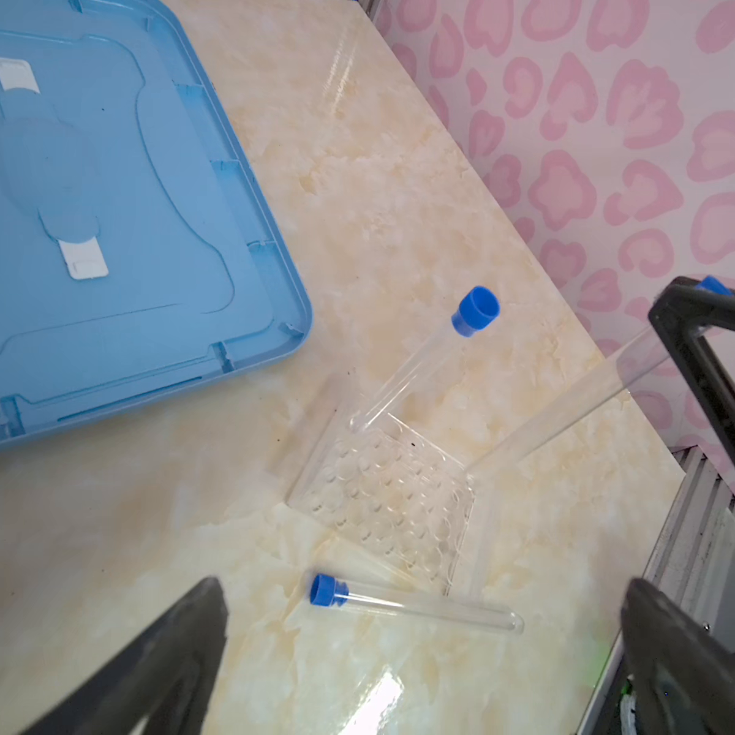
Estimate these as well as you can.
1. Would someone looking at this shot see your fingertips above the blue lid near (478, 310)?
No
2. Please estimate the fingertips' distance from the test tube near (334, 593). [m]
0.175 m
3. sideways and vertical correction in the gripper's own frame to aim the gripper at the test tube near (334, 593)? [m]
Left by 0.048 m; down by 0.134 m
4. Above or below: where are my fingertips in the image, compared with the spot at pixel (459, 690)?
Above
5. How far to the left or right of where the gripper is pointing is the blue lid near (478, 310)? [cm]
Right by 2.6 cm
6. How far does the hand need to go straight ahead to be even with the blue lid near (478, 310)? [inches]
4.1 in
